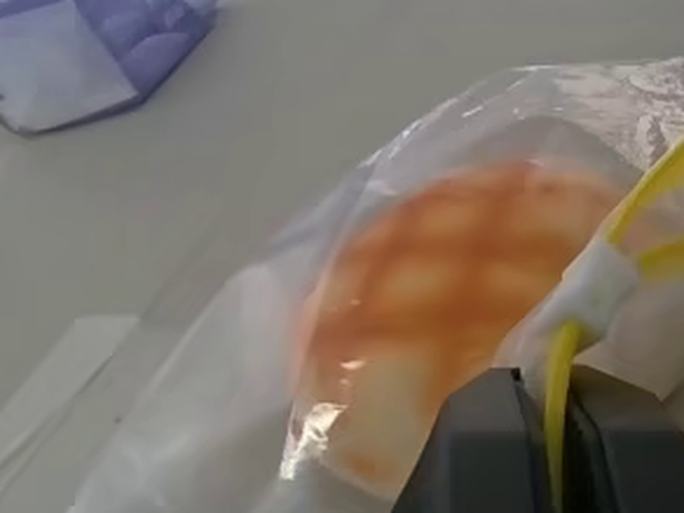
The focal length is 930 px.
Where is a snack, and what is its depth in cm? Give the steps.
Position in the image: (453, 284)
Edges: (308, 450), (526, 163)
Apparent span = sqrt((526 - 308)^2 + (450 - 163)^2) = 360 px
Real span ≈ 7.9 cm
Depth = focal length * real span / apparent span = 930 * 7.9 / 360 = 20.4 cm
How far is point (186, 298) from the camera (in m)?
0.297
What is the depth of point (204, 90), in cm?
44.1
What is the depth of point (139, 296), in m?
0.310
